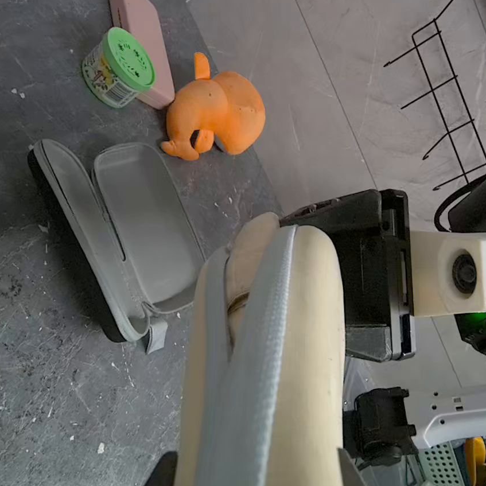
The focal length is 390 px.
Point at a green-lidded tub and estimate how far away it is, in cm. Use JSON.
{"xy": [118, 71], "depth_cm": 42.6}
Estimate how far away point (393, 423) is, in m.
0.53
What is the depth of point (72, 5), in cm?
46.7
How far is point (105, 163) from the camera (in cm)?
41.2
